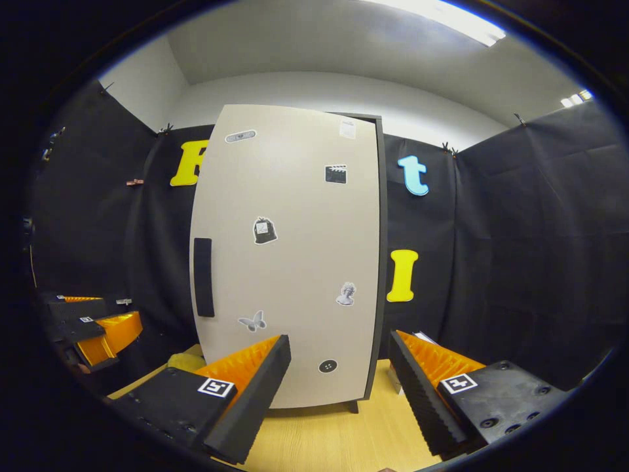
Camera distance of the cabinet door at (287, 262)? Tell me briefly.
Roughly 0.352 metres from the viewpoint.
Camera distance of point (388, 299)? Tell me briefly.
Roughly 0.997 metres from the viewpoint.
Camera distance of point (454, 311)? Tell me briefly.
Roughly 0.942 metres from the viewpoint.
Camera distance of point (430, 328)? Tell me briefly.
Roughly 0.993 metres from the viewpoint.
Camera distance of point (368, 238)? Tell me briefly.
Roughly 0.394 metres from the viewpoint.
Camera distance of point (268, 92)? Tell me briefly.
Roughly 1.031 metres from the viewpoint.
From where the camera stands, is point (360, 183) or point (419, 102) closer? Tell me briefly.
Should be point (360, 183).
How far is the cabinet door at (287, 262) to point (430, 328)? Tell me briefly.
1.127 metres
